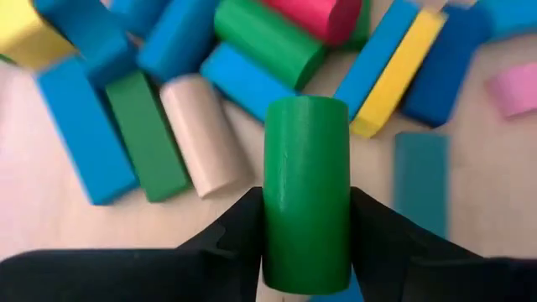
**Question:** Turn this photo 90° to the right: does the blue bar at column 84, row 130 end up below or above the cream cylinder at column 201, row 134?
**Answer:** Above.

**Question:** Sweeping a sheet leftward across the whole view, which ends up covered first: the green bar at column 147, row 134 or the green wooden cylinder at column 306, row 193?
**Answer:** The green wooden cylinder.

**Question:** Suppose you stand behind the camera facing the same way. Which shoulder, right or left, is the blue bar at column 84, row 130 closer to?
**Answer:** Left.

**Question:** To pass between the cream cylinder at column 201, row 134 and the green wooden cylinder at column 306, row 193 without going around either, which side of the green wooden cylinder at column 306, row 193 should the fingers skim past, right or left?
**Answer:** Left.

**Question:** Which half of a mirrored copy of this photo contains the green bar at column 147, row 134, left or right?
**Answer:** Right.

